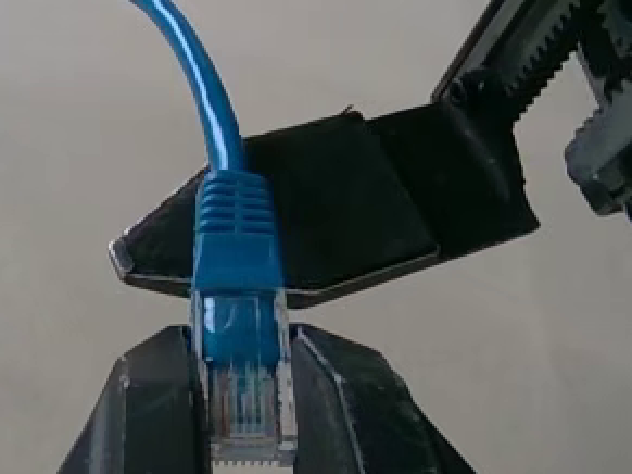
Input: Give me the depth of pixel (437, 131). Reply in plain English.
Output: Looking through the camera, pixel (437, 131) is about 15.2 cm away.
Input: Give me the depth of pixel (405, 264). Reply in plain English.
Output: Looking through the camera, pixel (405, 264) is about 13.8 cm away.
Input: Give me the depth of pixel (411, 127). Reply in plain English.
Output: Looking through the camera, pixel (411, 127) is about 15.1 cm away.
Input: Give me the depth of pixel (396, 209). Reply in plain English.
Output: Looking through the camera, pixel (396, 209) is about 14.1 cm away.
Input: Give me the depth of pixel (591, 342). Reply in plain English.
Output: Looking through the camera, pixel (591, 342) is about 23.3 cm away.
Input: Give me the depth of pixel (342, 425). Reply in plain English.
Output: Looking through the camera, pixel (342, 425) is about 7.5 cm away.
